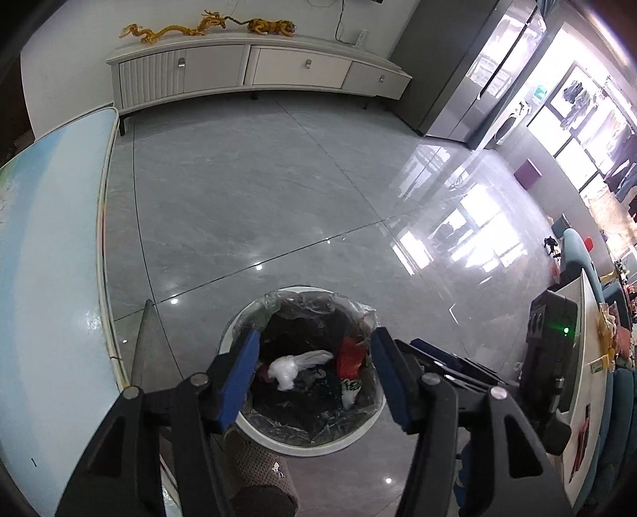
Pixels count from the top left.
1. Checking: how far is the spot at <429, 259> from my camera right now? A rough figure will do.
I'd say 88 centimeters.
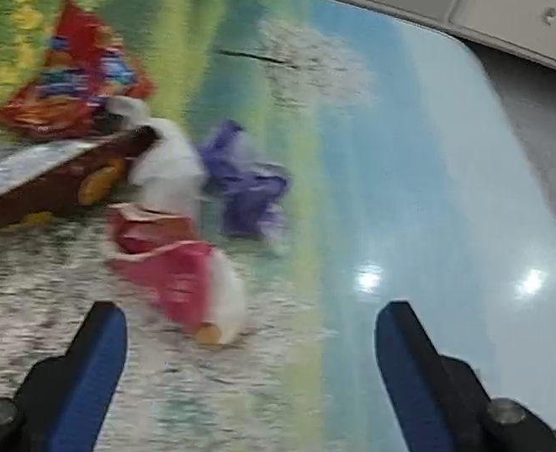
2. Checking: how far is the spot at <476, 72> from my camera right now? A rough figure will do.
I'd say 45 centimeters.
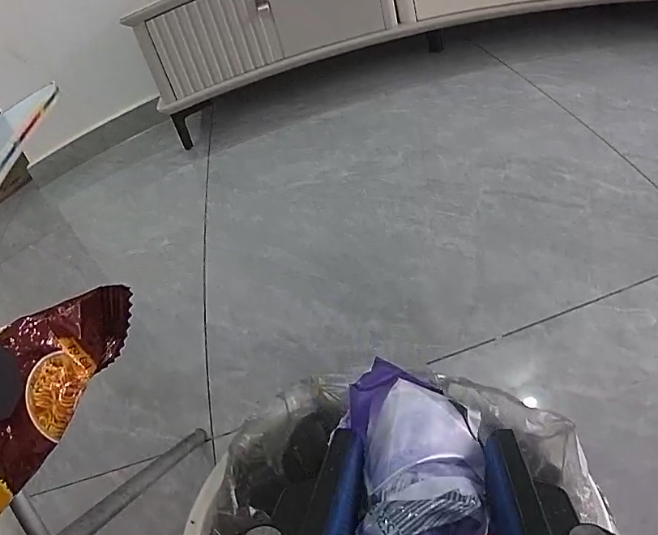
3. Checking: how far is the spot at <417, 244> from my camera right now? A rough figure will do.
I'd say 78 centimeters.
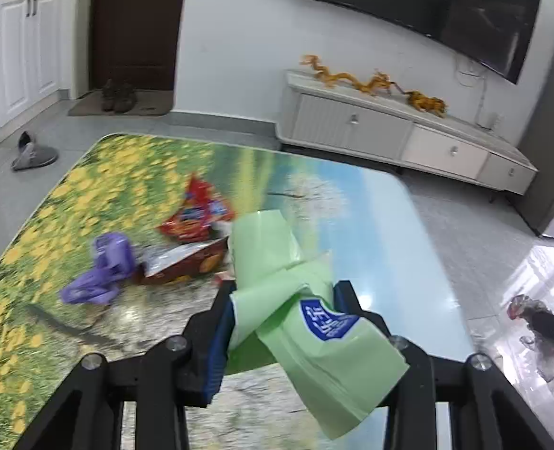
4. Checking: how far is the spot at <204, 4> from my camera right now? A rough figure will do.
I'd say 112 centimeters.
